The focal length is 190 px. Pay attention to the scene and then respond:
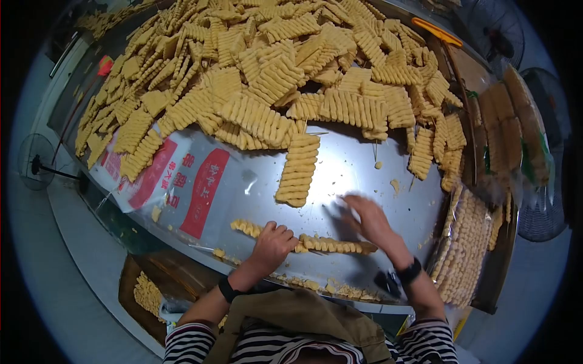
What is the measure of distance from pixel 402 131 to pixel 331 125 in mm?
235

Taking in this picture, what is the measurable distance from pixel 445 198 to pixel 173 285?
1.229 metres

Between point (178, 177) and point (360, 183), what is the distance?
0.506m

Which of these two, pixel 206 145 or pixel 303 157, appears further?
pixel 206 145

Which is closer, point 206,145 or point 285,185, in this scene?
point 285,185

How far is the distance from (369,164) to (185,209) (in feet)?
1.713

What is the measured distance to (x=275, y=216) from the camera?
448mm

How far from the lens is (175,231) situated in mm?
440

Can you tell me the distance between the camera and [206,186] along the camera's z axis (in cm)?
46.3

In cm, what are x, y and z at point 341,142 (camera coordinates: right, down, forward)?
(13.2, -10.6, 48.1)

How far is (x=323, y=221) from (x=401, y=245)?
20.4 centimetres

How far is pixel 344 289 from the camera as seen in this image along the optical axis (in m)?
0.409

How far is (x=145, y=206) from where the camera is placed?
421mm

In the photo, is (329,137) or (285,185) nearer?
(285,185)

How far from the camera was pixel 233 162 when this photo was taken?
1.539 feet

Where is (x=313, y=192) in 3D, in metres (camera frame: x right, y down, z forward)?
(0.051, 0.024, 0.459)

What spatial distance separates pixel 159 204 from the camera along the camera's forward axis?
446mm

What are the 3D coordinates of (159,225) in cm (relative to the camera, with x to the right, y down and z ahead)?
(-38.7, 12.7, 43.2)

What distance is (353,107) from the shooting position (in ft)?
1.365

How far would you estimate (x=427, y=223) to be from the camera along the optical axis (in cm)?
43.8

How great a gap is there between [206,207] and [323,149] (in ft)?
1.125
